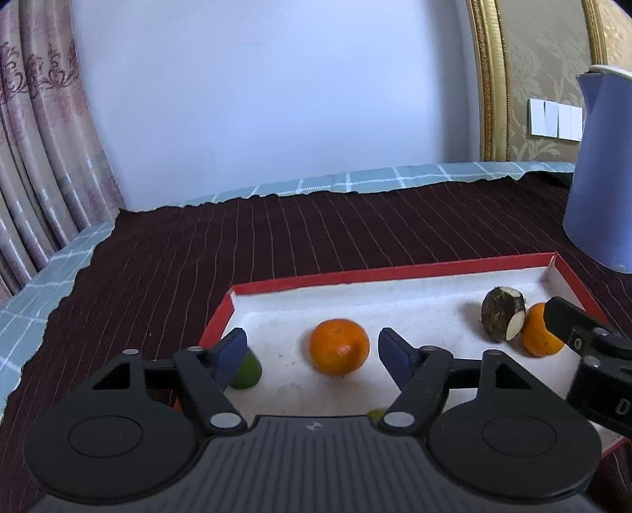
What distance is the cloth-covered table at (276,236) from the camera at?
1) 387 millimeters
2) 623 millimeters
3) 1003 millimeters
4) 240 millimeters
1)

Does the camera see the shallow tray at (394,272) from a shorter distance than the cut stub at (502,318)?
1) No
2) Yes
1)

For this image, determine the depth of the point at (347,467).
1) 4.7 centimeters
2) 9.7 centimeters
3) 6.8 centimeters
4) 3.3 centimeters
1)

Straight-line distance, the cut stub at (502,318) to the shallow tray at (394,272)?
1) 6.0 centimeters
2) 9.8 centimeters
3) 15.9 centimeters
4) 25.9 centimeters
2)

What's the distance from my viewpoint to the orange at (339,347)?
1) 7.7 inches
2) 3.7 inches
1)

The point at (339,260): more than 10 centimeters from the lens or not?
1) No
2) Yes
2)

